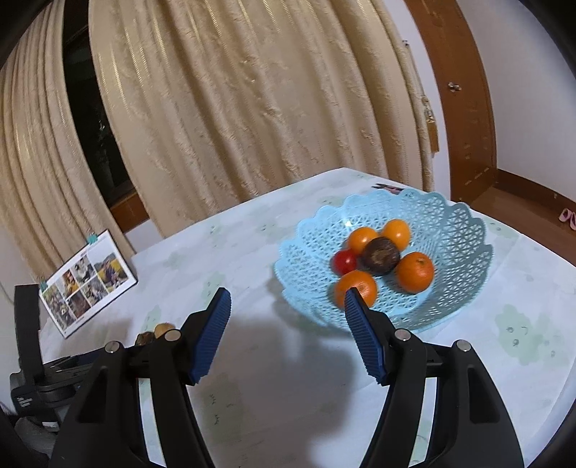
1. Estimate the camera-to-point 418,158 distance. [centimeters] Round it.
81 cm
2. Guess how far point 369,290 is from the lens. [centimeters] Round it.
18 cm
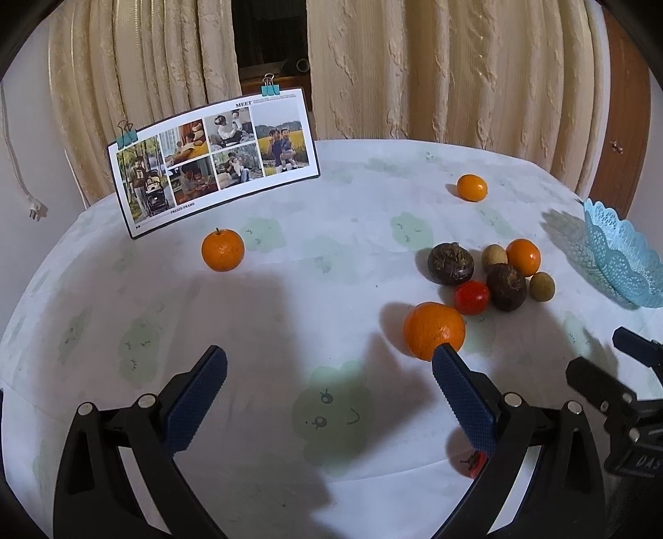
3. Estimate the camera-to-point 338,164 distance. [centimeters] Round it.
39 cm
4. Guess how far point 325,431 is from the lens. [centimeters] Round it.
12 cm
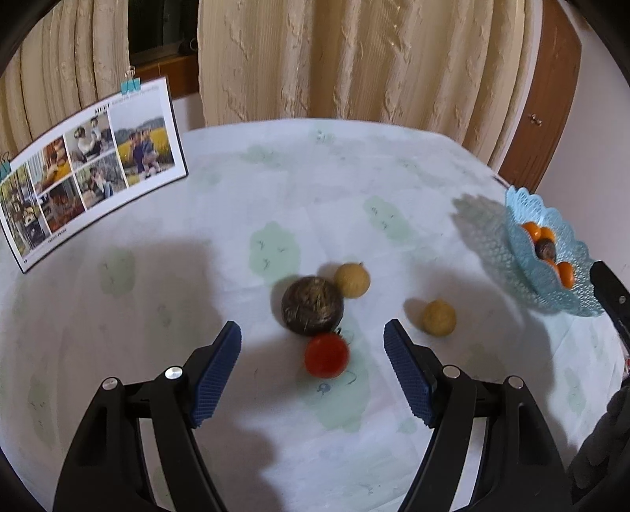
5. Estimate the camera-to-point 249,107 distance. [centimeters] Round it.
51 cm
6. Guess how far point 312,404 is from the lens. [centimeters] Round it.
12 cm
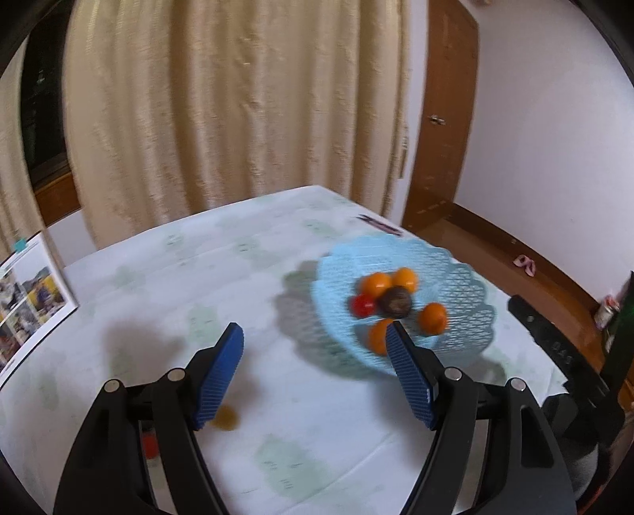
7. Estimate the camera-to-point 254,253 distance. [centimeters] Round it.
38 cm
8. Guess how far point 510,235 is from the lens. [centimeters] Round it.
178 cm
